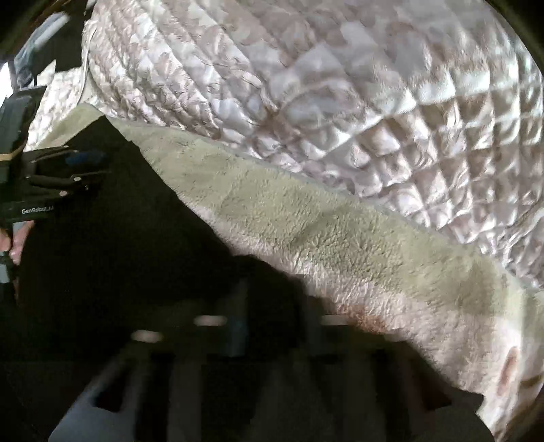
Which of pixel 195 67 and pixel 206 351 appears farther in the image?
pixel 195 67

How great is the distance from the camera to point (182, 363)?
5.5cm

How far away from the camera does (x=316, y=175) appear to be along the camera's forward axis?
0.637 feet

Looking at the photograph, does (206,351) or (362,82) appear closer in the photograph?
(206,351)

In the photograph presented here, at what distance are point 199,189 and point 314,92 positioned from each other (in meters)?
0.12

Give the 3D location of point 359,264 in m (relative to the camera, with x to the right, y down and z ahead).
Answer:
(0.056, 0.023, 0.123)

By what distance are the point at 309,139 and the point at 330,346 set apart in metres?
0.17

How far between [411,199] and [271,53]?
18.2cm

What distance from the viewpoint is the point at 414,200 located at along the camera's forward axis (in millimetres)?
161

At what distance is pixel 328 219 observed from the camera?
0.15m

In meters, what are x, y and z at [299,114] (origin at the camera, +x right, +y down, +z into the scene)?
(0.024, -0.097, 0.158)

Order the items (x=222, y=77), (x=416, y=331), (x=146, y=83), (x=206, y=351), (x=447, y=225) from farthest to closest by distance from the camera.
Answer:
(x=146, y=83) → (x=222, y=77) → (x=447, y=225) → (x=416, y=331) → (x=206, y=351)

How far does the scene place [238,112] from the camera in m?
0.19

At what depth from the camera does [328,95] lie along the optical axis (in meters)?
0.13

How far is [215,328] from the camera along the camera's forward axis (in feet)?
0.24

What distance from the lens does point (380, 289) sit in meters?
0.11

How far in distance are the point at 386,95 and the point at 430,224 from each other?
0.387 feet
